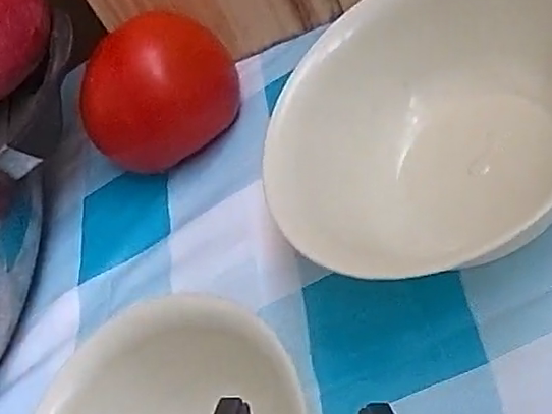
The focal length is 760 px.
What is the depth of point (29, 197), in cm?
34.0
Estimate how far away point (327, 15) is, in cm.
33.2
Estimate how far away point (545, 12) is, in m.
0.22
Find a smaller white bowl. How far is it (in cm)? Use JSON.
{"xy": [152, 374], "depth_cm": 20.7}
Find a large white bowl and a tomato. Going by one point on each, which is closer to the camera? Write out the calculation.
Large white bowl: pixel (435, 131), depth ≈ 26.2 cm
Tomato: pixel (158, 85), depth ≈ 30.0 cm
Depths: 26.2 < 30.0
Answer: large white bowl
